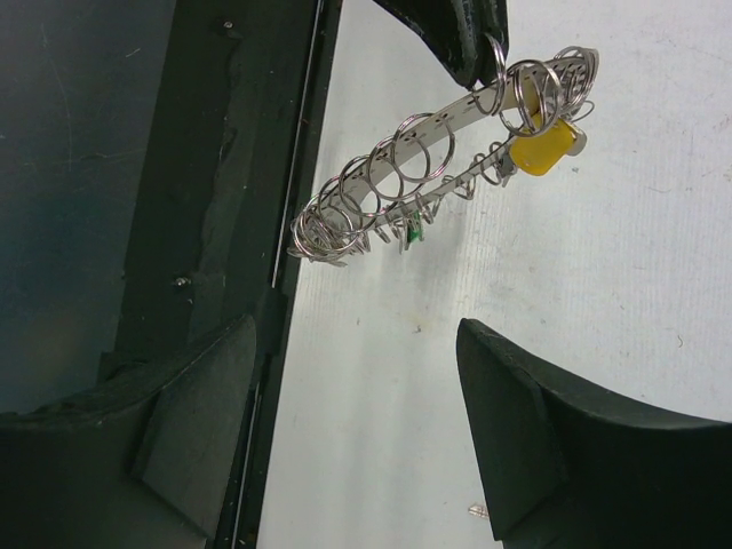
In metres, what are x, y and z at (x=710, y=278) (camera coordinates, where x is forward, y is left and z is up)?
(0.362, -0.282, -0.004)

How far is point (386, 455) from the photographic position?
363mm

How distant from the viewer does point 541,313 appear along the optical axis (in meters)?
0.368

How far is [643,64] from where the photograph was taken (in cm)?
38.8

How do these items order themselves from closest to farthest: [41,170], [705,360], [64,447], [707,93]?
[64,447], [705,360], [707,93], [41,170]

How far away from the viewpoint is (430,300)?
37.6cm

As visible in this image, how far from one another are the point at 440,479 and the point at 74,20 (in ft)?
1.774

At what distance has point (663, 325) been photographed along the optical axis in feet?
1.180

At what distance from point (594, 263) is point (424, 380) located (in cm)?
17.0

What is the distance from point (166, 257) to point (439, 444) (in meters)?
0.282

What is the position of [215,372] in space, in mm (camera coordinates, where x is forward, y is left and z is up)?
(112, 37, -25)

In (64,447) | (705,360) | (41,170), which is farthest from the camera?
(41,170)

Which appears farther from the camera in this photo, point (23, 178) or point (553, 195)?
point (23, 178)

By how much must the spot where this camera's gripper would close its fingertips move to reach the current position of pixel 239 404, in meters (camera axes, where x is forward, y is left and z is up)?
(-0.014, 0.034, -0.021)

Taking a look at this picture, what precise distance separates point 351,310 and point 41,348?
0.915 feet

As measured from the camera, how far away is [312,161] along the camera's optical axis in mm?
400

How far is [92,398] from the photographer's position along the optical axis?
8.2cm

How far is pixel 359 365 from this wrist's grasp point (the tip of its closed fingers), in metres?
0.231

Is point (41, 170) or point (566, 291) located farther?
point (41, 170)

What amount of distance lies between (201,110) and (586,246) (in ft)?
1.178

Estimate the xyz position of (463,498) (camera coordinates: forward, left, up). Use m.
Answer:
(0.354, -0.079, -0.178)

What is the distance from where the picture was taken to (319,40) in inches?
16.38

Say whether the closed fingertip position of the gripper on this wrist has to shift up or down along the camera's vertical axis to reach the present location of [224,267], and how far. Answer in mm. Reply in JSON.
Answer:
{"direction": "up", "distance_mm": 24}

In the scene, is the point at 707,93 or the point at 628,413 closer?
the point at 628,413

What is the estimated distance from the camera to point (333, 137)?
1.311 feet

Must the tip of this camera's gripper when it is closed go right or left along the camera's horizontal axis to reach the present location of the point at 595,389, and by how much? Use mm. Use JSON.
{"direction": "right", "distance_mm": 49}

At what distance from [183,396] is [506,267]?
0.324 m
